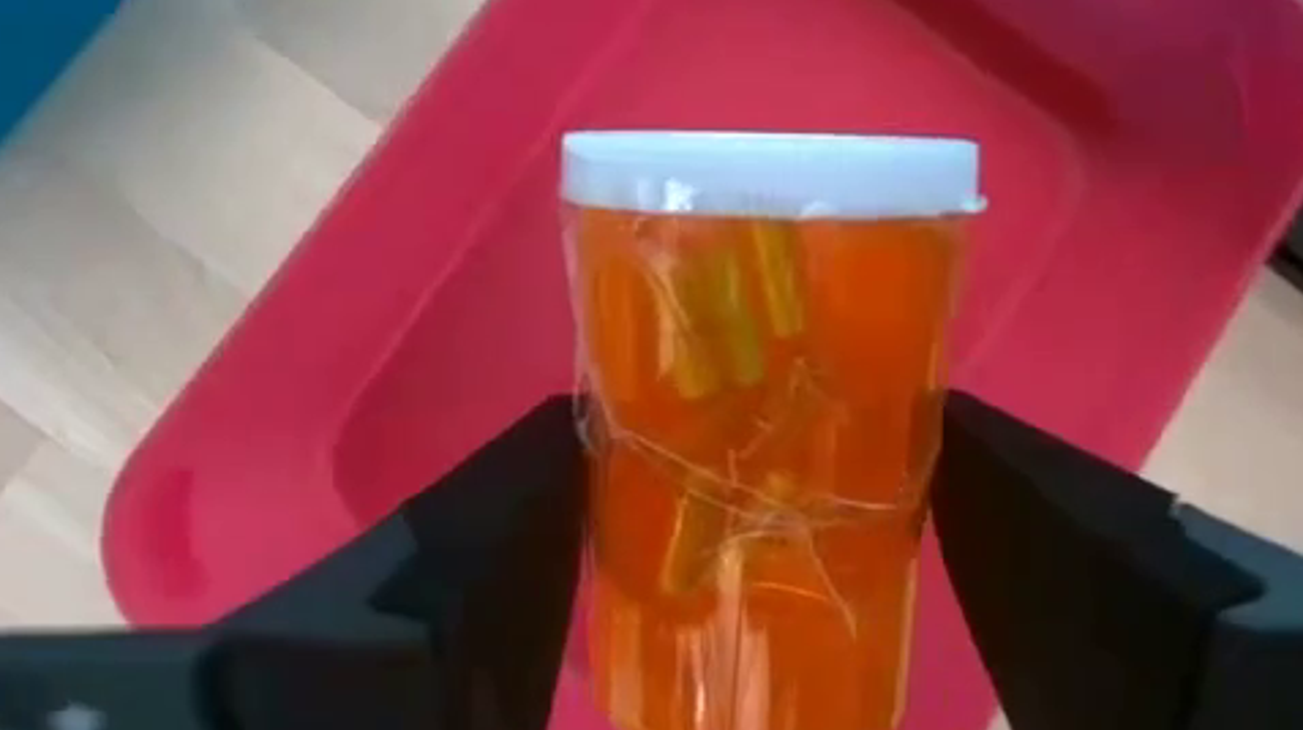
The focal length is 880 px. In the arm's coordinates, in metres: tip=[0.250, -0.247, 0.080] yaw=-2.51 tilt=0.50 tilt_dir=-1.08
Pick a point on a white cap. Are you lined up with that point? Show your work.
White cap: pixel (770, 175)
Where the gripper would land: (767, 432)
Gap right in the picture ~ -0.005 m
Gap up in the picture ~ 0.024 m
Picture right, in the arm's axes = (cos(yaw), sin(yaw)) = (cos(-2.51), sin(-2.51)) = (-0.807, -0.590)
Picture up, in the arm's axes = (-sin(yaw), cos(yaw)) = (0.590, -0.807)
Move = gap right * picture right + gap up * picture up = -0.005 * (-0.807, -0.590) + 0.024 * (0.590, -0.807) = (0.018, -0.016) m
Goal = tip + move = (0.250, -0.247) + (0.018, -0.016) = (0.268, -0.263) m
Length of the move = sqrt(0.018**2 + (-0.016)**2) = 0.024 m
Lined up (within 0.02 m)? 0.024 >= 0.02, so no
